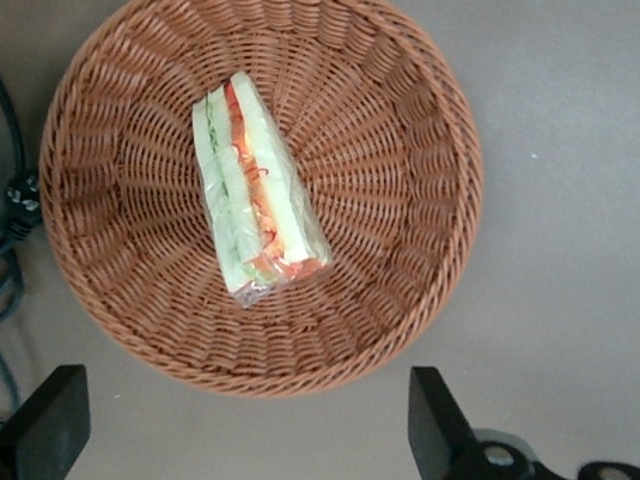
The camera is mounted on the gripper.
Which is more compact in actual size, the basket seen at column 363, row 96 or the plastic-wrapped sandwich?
The plastic-wrapped sandwich
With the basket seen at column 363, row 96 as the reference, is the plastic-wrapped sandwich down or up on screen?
Down
